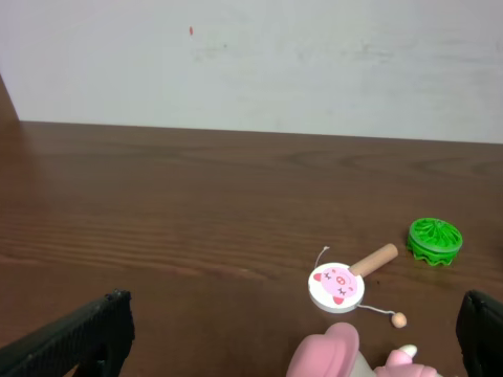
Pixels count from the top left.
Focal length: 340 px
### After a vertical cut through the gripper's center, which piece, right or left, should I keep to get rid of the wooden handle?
left

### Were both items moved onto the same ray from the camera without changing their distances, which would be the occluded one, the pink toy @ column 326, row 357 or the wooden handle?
the wooden handle

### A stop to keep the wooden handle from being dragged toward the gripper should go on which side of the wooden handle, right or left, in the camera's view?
left

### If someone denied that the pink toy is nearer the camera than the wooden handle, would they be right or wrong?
wrong

